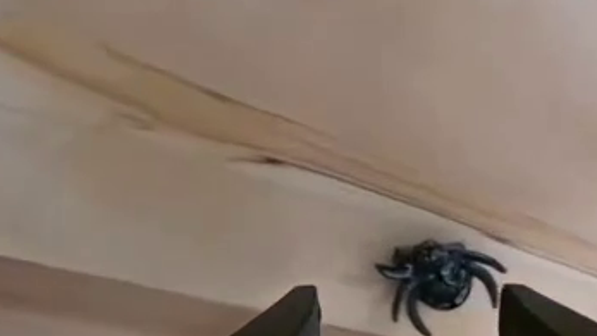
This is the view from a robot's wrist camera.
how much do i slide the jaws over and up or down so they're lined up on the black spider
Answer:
0.5 centimetres to the right, then 0.0 centimetres up
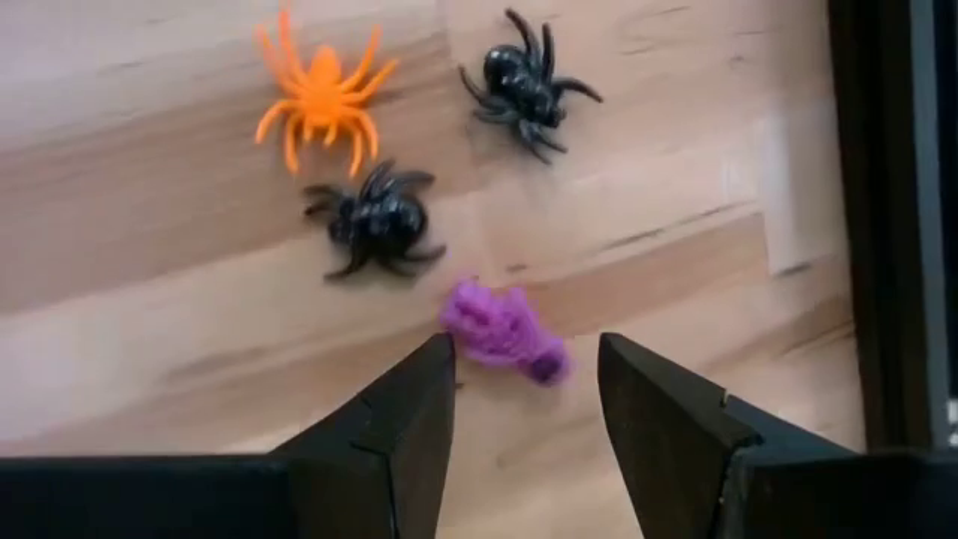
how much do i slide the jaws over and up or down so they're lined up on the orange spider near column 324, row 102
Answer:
4.6 centimetres to the left, then 5.3 centimetres up
